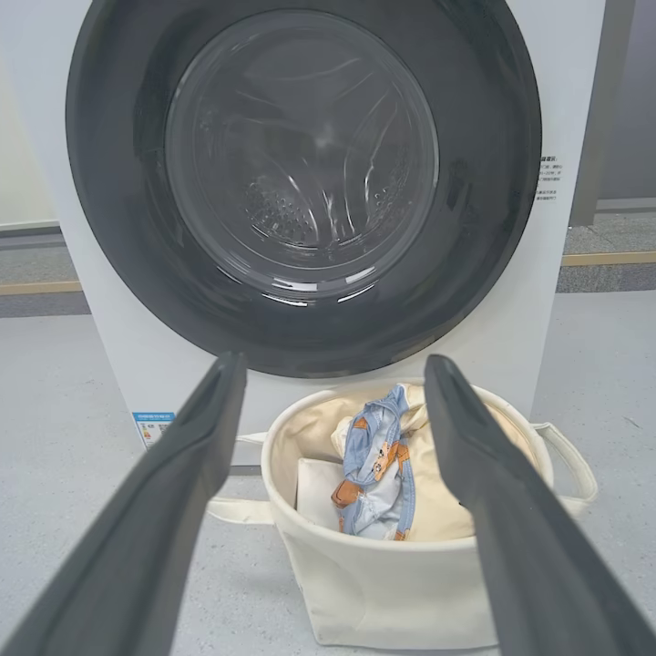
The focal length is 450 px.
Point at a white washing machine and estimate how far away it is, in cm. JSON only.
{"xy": [309, 153], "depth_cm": 51.0}
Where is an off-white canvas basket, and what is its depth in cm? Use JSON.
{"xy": [394, 593], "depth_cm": 44.2}
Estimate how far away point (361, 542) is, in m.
0.402
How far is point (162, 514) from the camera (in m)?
0.070
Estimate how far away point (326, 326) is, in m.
0.557
